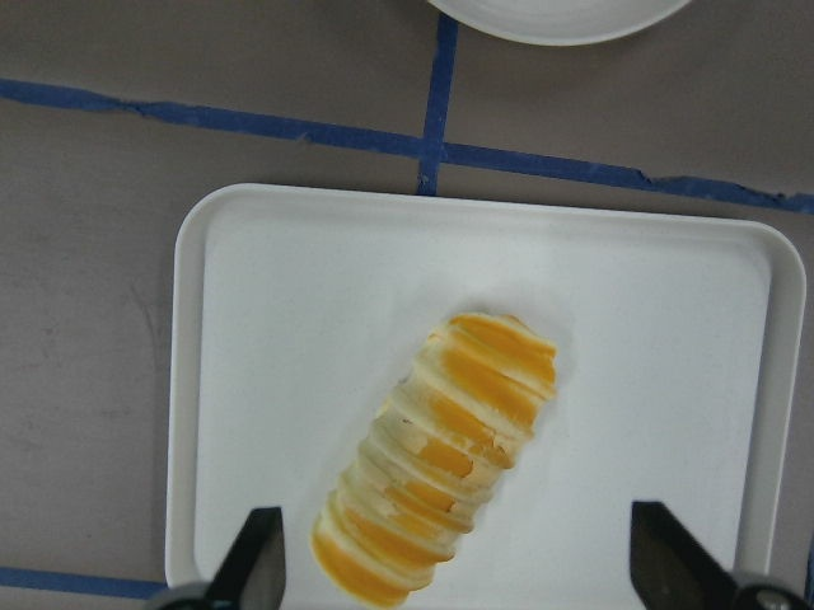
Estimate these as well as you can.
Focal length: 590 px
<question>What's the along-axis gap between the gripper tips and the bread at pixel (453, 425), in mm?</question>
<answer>99 millimeters</answer>
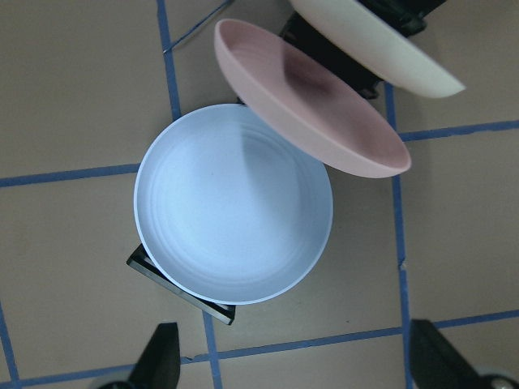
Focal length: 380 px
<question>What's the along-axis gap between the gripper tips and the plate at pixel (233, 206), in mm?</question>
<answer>251 millimeters</answer>
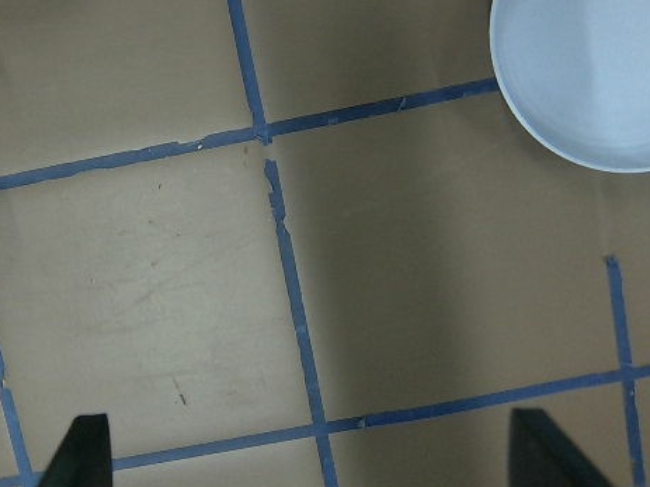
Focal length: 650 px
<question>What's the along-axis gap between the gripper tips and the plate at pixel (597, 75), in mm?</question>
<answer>324 millimeters</answer>
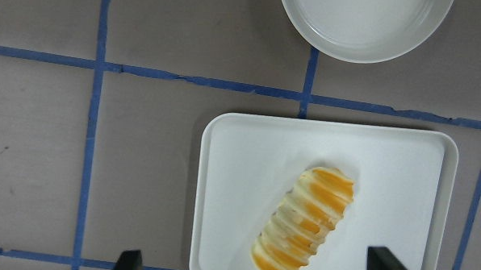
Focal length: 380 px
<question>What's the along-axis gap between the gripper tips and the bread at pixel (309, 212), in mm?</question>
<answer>251 millimeters</answer>
